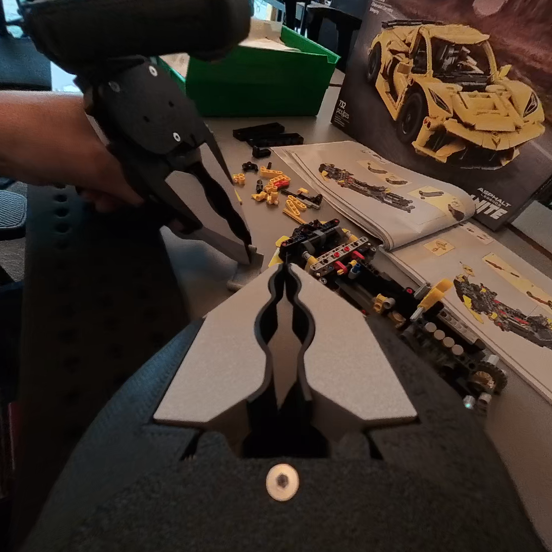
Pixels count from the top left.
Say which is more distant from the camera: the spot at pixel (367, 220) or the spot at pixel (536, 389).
the spot at pixel (367, 220)
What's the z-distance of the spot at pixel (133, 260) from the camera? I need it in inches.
9.0 inches
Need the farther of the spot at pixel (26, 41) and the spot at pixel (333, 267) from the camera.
the spot at pixel (26, 41)
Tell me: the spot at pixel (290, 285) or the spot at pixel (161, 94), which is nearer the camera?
the spot at pixel (290, 285)
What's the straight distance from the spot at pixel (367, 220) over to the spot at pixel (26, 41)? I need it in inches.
61.2 inches
